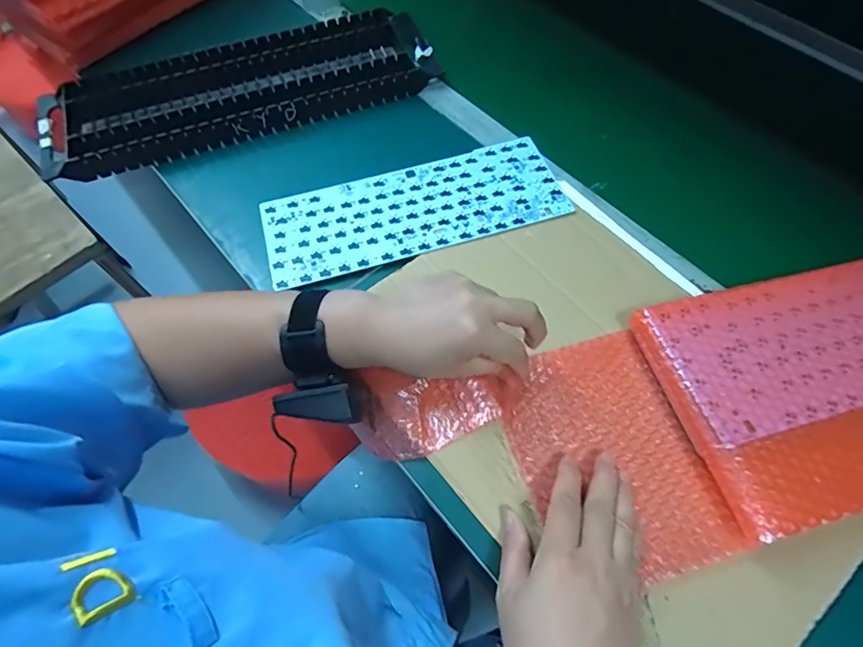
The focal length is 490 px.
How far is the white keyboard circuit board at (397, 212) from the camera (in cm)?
51.4
